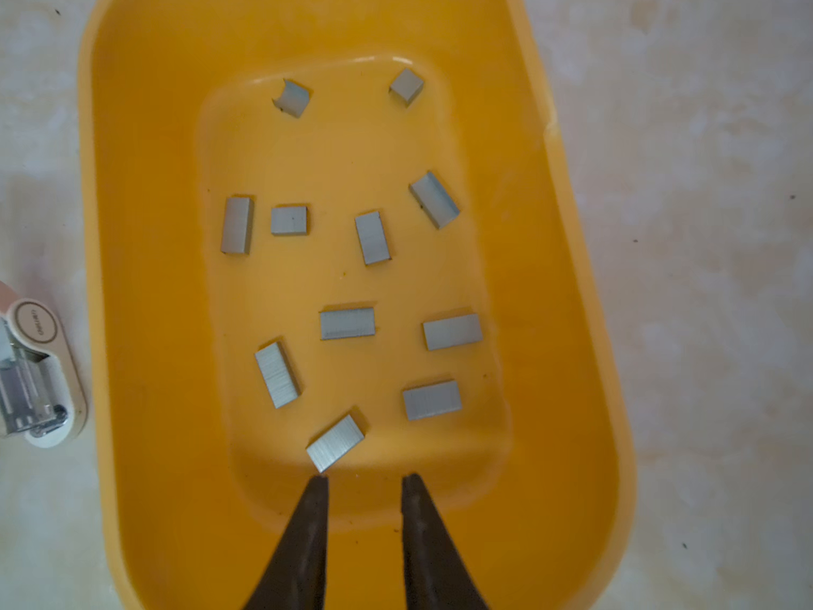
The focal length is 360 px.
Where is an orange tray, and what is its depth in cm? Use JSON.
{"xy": [195, 43], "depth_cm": 16.7}
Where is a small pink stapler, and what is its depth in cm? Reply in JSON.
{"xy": [9, 332], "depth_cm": 16.4}
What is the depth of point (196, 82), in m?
0.180
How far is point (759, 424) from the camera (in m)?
0.168
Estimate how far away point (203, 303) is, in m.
0.175
